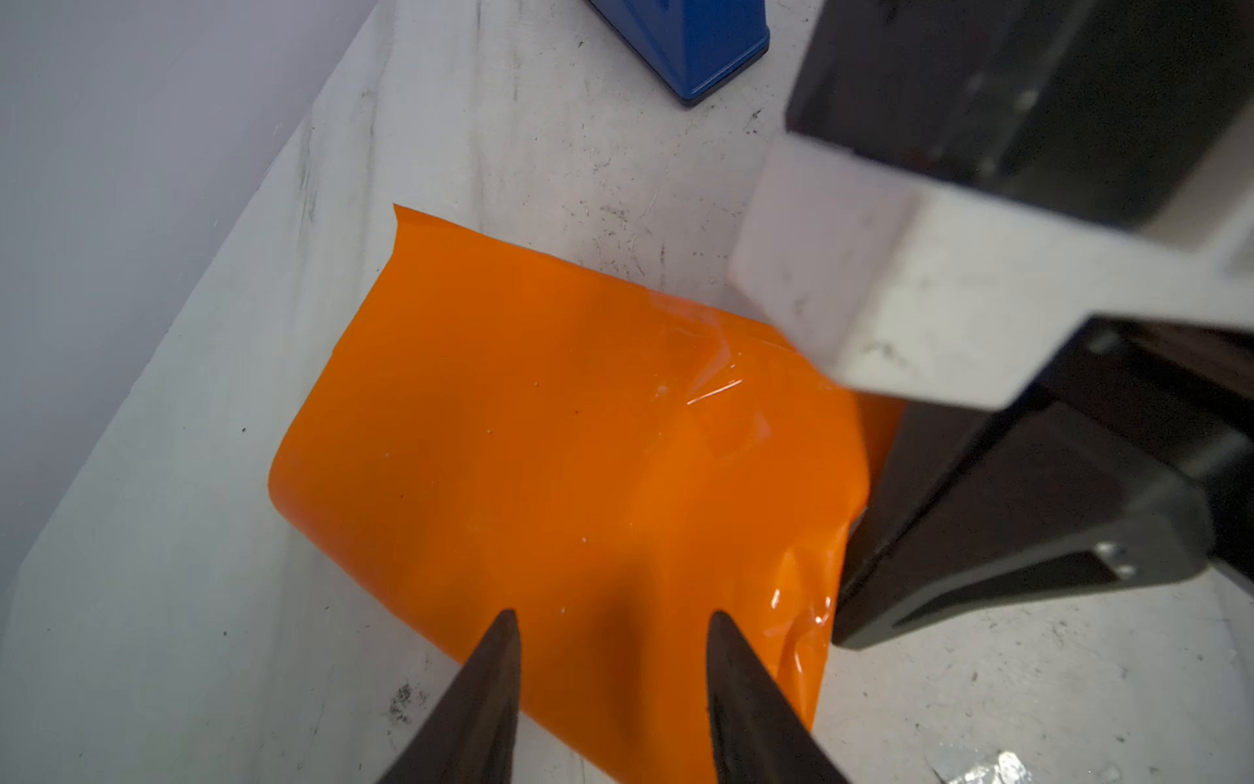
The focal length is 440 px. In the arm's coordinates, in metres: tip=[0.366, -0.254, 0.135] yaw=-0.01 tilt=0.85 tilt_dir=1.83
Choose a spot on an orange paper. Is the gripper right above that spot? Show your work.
Orange paper: pixel (568, 447)
Going straight down, the gripper lands at: (644, 621)
Offset right in the image ≈ -0.023 m
Offset up in the image ≈ 0.047 m
Image right, in the arm's axes = (cos(yaw), sin(yaw)) = (cos(-0.01), sin(-0.01)) = (1.000, -0.010)
Image up, in the arm's axes = (-sin(yaw), cos(yaw)) = (0.010, 1.000)
Move = offset right * image right + offset up * image up = -0.023 * (1.000, -0.010) + 0.047 * (0.010, 1.000) = (-0.023, 0.047) m
Target = tip + move = (0.366, -0.254) + (-0.023, 0.047) = (0.343, -0.207) m
Distance to move = sqrt((-0.023)^2 + 0.047^2) = 0.052 m
Lined up (within 0.02 m)? 0.052 >= 0.02, so no
